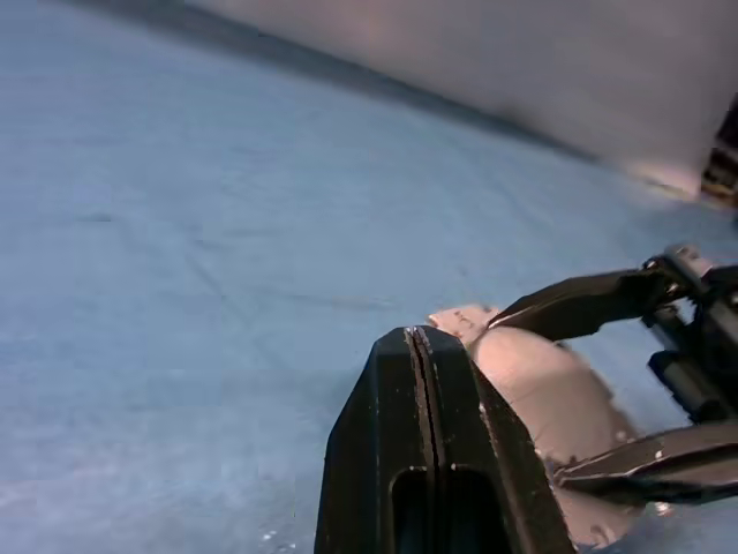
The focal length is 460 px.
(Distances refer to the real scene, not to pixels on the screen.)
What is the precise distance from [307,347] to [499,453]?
0.509 ft

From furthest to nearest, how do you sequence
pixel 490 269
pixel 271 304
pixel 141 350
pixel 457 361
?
pixel 490 269
pixel 271 304
pixel 141 350
pixel 457 361

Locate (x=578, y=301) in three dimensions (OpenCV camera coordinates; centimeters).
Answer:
(7.9, 0.9, 17.1)

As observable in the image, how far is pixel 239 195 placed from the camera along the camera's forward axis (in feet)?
0.891

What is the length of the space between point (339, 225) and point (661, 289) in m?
0.185

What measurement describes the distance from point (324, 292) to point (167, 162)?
0.407 ft

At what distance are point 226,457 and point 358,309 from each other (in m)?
0.107

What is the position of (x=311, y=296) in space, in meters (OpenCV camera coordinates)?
(-0.030, 0.009, 0.235)

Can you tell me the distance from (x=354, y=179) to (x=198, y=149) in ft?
0.389

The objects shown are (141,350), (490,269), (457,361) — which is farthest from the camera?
(490,269)

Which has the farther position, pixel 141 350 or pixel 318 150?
pixel 318 150

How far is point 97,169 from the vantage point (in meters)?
0.235

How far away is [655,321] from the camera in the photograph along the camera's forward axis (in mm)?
180

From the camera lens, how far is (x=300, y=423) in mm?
180

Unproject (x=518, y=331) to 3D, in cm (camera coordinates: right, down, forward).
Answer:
(5.4, 1.9, 16.4)

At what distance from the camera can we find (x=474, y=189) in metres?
0.459

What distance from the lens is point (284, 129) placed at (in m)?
0.367

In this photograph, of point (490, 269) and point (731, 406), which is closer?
point (731, 406)

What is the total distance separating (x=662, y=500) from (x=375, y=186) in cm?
28.4

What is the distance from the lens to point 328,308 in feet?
0.766

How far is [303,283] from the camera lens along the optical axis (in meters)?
0.239

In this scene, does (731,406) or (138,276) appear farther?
(138,276)

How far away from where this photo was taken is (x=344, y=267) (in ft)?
0.873
